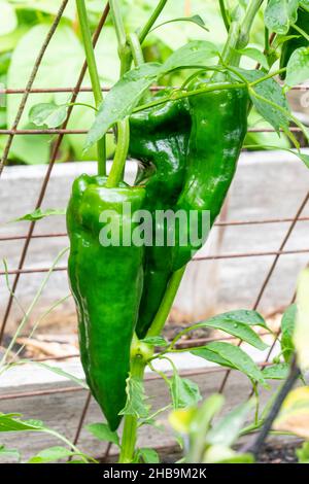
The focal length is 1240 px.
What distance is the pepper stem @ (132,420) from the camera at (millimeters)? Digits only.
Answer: 721
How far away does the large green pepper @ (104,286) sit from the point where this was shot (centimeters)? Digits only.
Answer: 67.4
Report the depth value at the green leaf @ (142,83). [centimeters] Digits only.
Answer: 60.6
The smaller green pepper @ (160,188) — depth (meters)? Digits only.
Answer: 0.692
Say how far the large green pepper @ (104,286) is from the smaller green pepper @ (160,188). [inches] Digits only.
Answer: 2.5
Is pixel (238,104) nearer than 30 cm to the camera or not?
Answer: Nope
